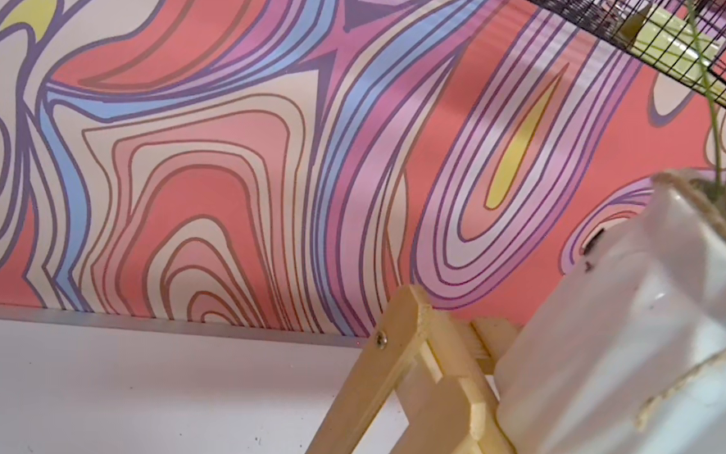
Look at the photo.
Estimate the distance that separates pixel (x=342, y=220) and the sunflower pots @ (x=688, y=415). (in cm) The distance is about 46cm.
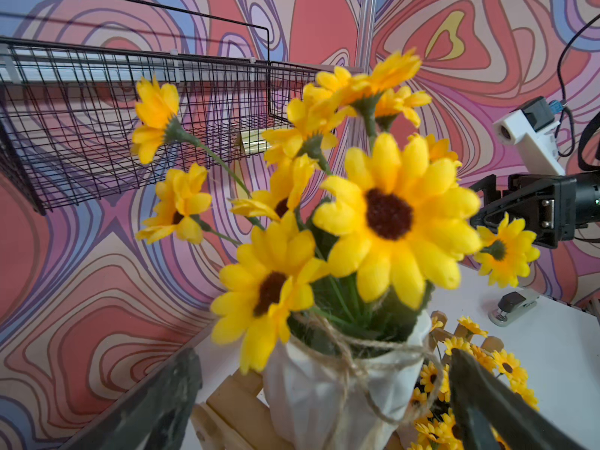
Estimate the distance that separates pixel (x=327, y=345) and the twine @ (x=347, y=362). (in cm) The distance is about 1cm.
